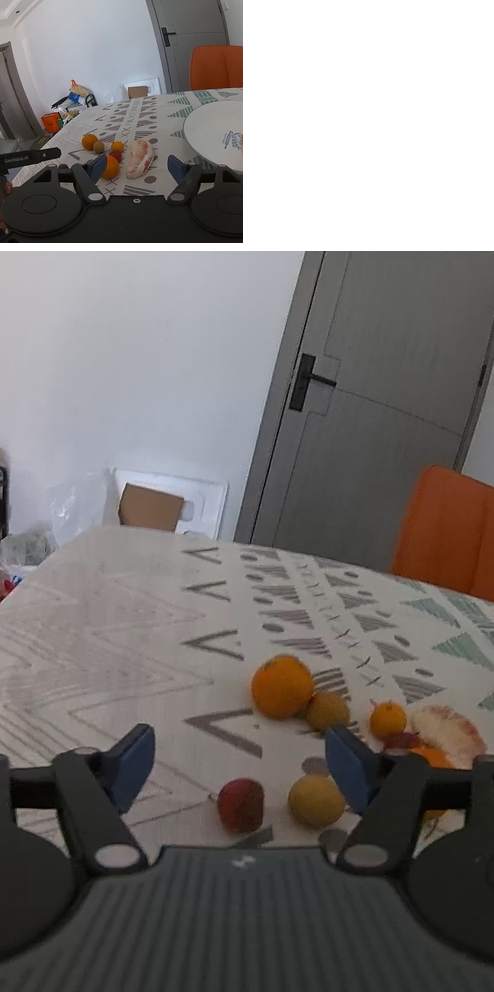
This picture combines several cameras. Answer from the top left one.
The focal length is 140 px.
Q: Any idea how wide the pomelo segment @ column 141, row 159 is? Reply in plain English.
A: The true width of the pomelo segment @ column 141, row 159 is 0.036 meters.
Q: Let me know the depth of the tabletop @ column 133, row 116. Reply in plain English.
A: The tabletop @ column 133, row 116 sits 0.397 meters from the camera.
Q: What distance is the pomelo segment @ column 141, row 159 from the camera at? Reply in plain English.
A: The estimated depth of the pomelo segment @ column 141, row 159 from the camera is 0.225 meters.
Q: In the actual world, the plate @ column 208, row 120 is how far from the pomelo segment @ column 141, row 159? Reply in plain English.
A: As the crow flies, the plate @ column 208, row 120 to the pomelo segment @ column 141, row 159 is 0.159 meters.
